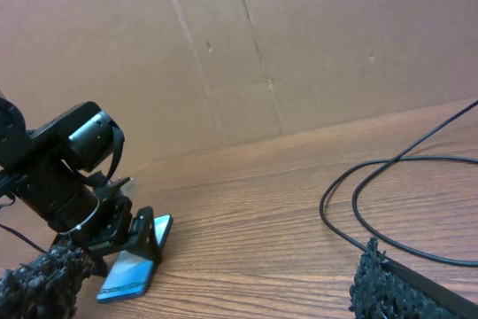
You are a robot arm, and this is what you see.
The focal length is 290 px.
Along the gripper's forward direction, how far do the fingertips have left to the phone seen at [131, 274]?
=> The phone seen at [131, 274]: 21.8 cm.
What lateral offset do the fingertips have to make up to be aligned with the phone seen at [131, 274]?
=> For the phone seen at [131, 274]: 12.3 cm left.
